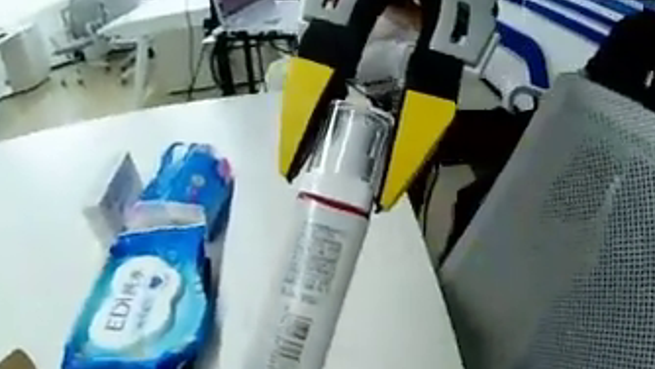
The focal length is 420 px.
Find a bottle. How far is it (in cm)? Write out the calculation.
Location: (340, 181)
Endpoints: (283, 251), (352, 271)
Apparent size = √((352 − 283)² + (271 − 251)²) = 72 px
Real size ≈ 2.5 cm
Depth = focal length × real size / apparent size = 420 × 2.5 / 72 = 14.6 cm
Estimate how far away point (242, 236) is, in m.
0.44
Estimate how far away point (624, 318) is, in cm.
20.1
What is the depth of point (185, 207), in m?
0.42
